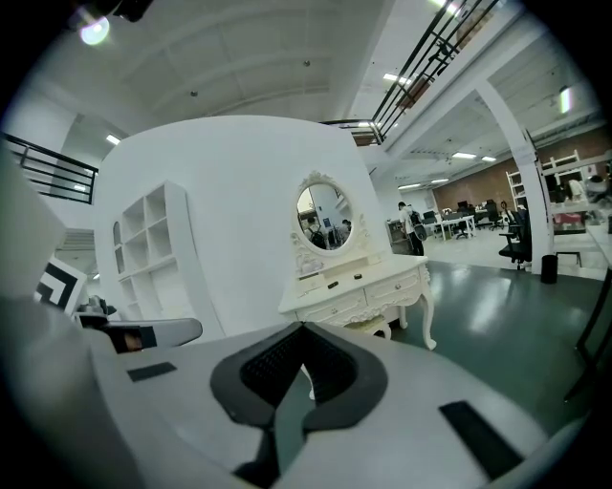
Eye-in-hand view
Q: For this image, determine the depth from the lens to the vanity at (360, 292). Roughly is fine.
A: approx. 765 millimetres
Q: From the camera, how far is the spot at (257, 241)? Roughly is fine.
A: approx. 1112 millimetres
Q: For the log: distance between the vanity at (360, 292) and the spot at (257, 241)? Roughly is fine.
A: approx. 830 millimetres
